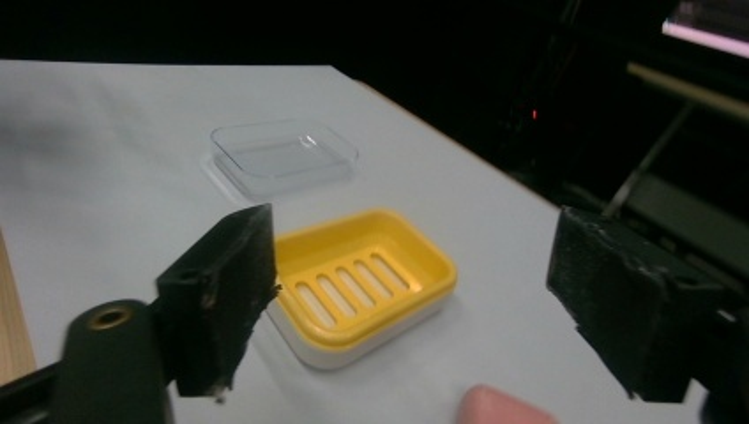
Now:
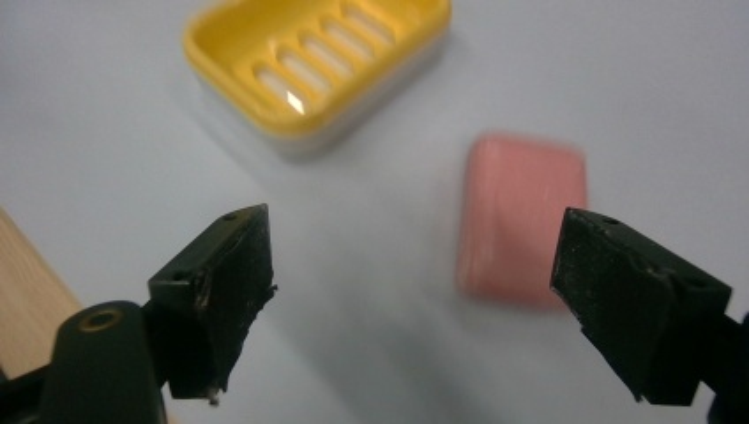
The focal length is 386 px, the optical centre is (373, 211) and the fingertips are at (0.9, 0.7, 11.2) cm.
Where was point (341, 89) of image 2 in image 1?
[366, 316]
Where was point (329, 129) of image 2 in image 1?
[349, 350]
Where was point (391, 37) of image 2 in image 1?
[408, 287]
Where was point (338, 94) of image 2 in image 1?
[363, 319]
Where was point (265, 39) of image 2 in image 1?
[310, 268]
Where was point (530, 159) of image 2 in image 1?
[518, 415]
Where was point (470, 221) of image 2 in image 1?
out of view
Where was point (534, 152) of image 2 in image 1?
[521, 410]
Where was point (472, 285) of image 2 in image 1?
out of view
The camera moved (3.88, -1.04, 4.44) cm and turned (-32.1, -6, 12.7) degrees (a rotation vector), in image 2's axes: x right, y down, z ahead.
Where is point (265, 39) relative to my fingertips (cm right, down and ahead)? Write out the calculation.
Match in image 1: (310, 268)
Lens distortion: small
With the camera's turn undone = (310, 268) rotated by (32.1, 6, -12.7) degrees = (338, 53)
Shift in x = 338 - 265 = 73 px
Pixels from centre = 338 - 373 = -35 px
Depth = (focal length * move right - pixels from centre * move ahead) / shift = (386 * 3.88 - (-35) * 4.44) / 73 = (1497.68 - (-155.4)) / 73 = 1653.08 / 73 = 22.6 cm
Right of the camera = (x - centre x) * depth / focal length = (265 - 373) * 22.6 / 386 = -6.3 cm
Down from the camera = (y - centre y) * depth / focal length = (39 - 211) * 22.6 / 386 = -10.1 cm
From the fingertips = (right, down, depth) - fingertips = (-6.3, -10.1, 22.6) - (0.9, 0.7, 11.2) = (-7.2, -10.8, 11.4) cm
Would the fingertips close on that exact spot? no
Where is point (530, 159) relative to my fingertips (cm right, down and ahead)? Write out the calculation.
Match in image 1: (518, 415)
Lens distortion: small
With the camera's turn undone = (518, 415) rotated by (32.1, 6, -12.7) degrees = (566, 149)
Shift in x = 566 - 530 = 36 px
Pixels from centre = 566 - 373 = 193 px
Depth = (focal length * move right - pixels from centre * move ahead) / shift = (386 * 3.88 - 193 * 4.44) / 36 = (1497.68 - 856.92) / 36 = 640.76 / 36 = 17.8 cm
Right of the camera = (x - centre x) * depth / focal length = (530 - 373) * 17.8 / 386 = 7.2 cm
Down from the camera = (y - centre y) * depth / focal length = (159 - 211) * 17.8 / 386 = -2.4 cm
From the fingertips = (right, down, depth) - fingertips = (7.2, -2.4, 17.8) - (0.9, 0.7, 11.2) = (6.3, -3.1, 6.6) cm
Would the fingertips close on that exact spot? no
